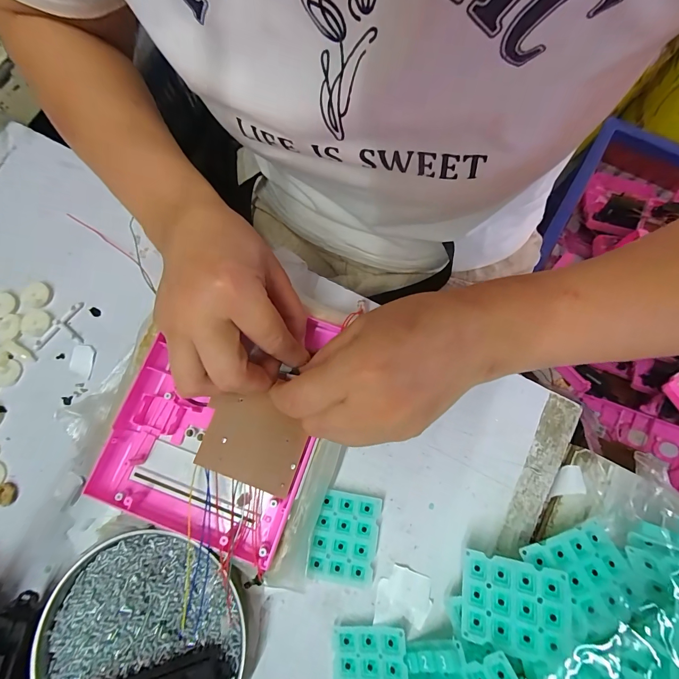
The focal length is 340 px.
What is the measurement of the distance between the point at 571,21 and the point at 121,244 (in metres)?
0.343

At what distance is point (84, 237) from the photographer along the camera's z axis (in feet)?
1.038

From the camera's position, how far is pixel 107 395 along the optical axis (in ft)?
0.914

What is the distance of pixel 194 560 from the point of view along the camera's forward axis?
243mm

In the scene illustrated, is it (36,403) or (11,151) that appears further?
(11,151)

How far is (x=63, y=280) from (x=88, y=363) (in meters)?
0.085

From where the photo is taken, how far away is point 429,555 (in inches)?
9.75

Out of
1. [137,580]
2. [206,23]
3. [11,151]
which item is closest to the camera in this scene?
[206,23]

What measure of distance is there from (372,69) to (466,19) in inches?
1.67

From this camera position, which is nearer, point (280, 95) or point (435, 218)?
point (280, 95)

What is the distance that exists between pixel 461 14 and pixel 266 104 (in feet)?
0.374

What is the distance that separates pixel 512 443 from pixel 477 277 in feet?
0.546

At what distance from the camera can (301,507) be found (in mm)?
226

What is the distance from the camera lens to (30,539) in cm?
25.7

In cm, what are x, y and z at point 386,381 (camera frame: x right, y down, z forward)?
(2.3, 2.1, 16.5)

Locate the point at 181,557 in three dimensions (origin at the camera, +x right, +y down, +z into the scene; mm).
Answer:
(-113, 155, 243)

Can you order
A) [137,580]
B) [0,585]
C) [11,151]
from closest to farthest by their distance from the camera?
[137,580] < [0,585] < [11,151]

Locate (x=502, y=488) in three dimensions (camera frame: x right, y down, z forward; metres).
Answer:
(0.123, 0.112, 0.257)

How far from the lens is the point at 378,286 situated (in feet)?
1.188

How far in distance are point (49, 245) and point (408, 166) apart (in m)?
0.329

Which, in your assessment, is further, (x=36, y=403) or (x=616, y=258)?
(x=36, y=403)

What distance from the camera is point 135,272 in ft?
1.015

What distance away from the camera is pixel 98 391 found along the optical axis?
0.283 metres
